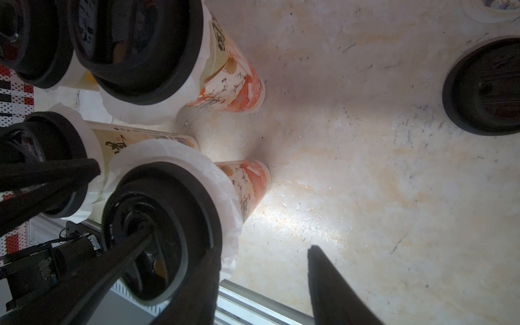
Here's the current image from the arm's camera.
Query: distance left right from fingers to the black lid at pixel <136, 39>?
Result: It comes to 2.9 inches to the left.
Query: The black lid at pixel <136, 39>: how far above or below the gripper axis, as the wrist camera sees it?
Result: Offset is 3.9 inches up.
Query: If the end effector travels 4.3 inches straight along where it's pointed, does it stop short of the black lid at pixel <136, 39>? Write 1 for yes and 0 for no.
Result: 0
